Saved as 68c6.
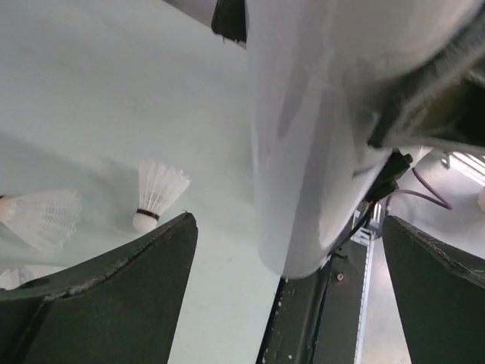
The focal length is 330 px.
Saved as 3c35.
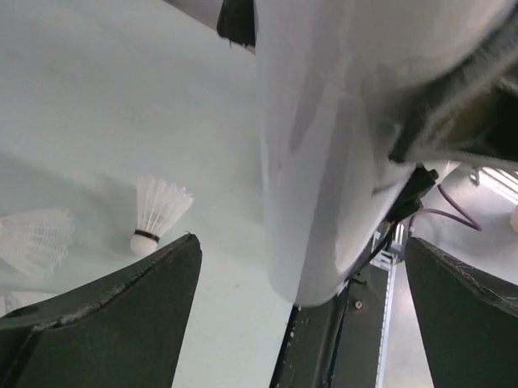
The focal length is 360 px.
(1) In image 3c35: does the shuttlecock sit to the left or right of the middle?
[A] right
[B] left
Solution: B
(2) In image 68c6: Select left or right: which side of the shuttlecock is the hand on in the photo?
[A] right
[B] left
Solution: A
